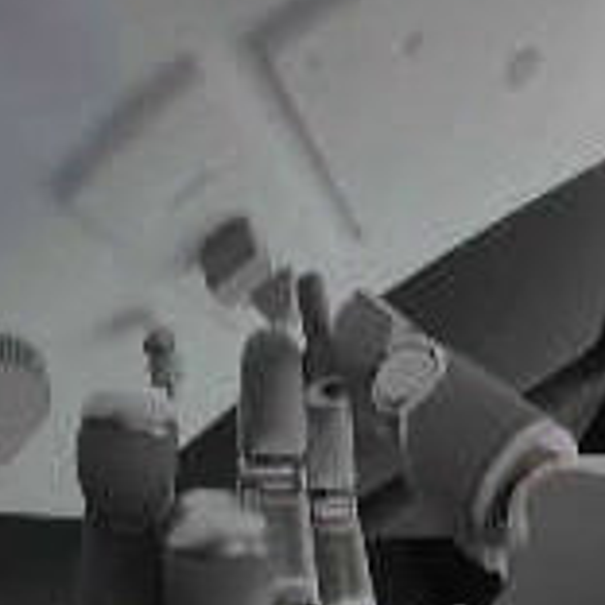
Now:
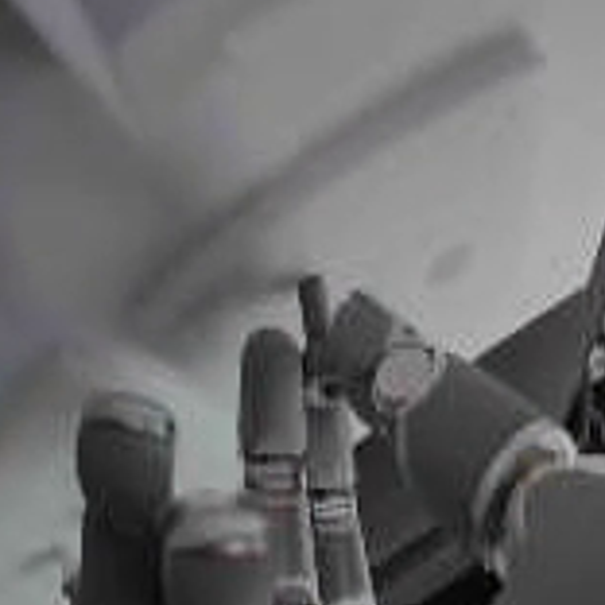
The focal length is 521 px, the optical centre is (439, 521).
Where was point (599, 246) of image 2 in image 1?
out of view
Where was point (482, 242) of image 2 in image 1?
[552, 60]
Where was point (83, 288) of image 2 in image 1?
[231, 0]
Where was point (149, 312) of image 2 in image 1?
[277, 42]
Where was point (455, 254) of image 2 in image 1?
[528, 64]
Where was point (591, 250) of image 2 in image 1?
out of view
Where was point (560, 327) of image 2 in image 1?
out of view
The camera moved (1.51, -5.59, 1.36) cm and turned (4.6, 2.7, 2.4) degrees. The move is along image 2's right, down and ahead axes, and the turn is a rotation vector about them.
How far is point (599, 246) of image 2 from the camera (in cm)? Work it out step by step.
In image 1: out of view, so can't triangulate
Estimated depth: about 23.7 cm
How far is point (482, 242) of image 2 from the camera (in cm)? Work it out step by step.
In image 1: (552, 60)
Lens distortion: too large to triangulate
Estimated depth: about 17.6 cm
